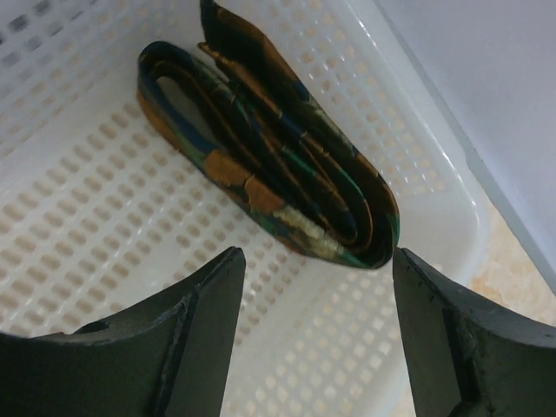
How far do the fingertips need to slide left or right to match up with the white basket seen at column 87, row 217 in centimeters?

left by 13.5 centimeters

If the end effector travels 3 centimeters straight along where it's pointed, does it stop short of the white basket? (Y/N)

Y

